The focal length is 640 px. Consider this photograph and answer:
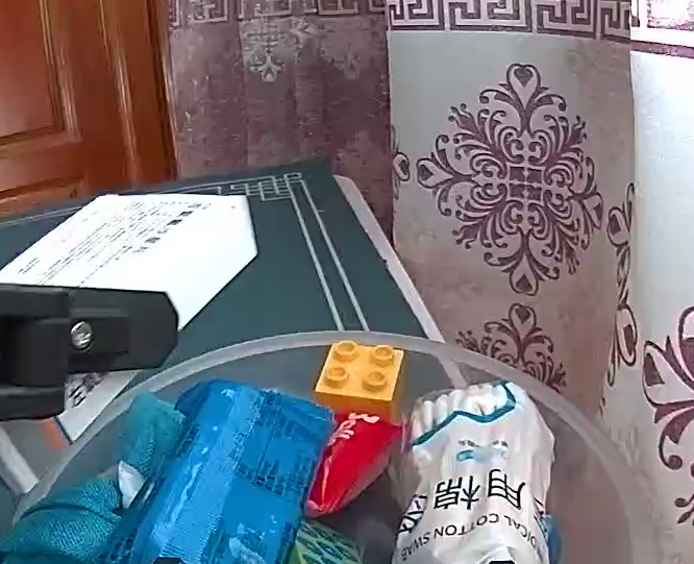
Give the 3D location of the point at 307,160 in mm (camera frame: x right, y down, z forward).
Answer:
(-41, -131, 676)

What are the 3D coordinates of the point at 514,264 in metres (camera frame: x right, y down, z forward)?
(0.110, -0.014, 0.414)

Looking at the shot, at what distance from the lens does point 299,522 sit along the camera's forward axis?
174mm

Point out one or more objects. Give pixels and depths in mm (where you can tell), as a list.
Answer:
- cotton swab bag (466, 512): 153 mm
- teal cloth (65, 522): 168 mm
- blue packet (216, 501): 169 mm
- orange brick (358, 376): 259 mm
- clear plastic bowl (601, 449)

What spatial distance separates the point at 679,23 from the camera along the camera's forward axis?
0.471 feet

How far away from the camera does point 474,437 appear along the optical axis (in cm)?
18.2

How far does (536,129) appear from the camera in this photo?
1.223 ft

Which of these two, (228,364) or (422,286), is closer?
(228,364)

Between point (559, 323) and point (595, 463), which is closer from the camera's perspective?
point (595, 463)

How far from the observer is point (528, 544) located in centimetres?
14.3

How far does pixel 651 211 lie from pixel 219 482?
0.148m

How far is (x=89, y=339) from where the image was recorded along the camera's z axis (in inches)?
4.76

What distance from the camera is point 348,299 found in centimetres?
40.8

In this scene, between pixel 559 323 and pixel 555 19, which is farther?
pixel 559 323

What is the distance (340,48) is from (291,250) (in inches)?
10.09

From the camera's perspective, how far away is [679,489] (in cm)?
17.7

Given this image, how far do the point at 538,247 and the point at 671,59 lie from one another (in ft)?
0.838
